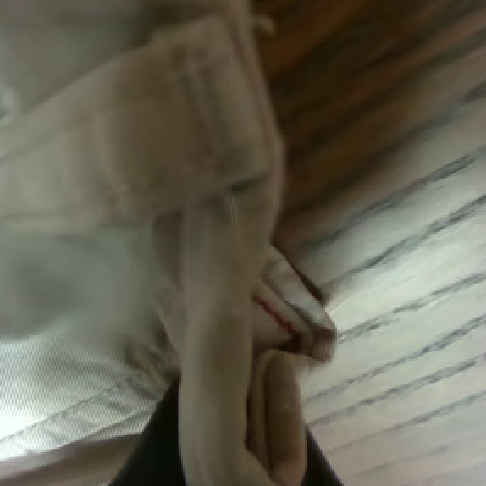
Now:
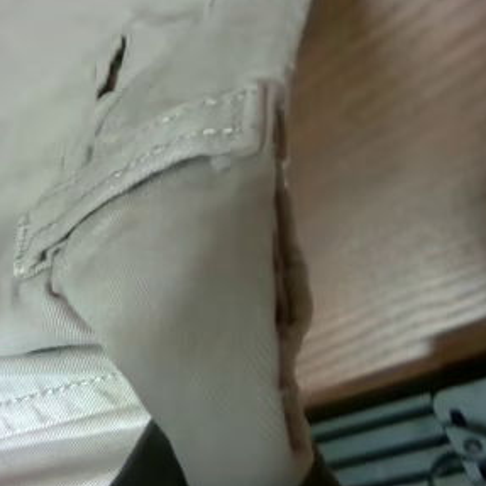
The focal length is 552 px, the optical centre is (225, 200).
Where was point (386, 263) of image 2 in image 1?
out of view
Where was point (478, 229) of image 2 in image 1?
out of view
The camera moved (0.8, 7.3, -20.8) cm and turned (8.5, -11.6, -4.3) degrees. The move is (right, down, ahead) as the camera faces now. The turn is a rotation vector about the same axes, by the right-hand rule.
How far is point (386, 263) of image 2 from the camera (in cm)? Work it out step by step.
Match in image 1: out of view, so can't triangulate
Depth ≈ 30.0 cm
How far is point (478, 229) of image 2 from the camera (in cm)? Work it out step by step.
Match in image 1: out of view, so can't triangulate
Depth ≈ 28.0 cm
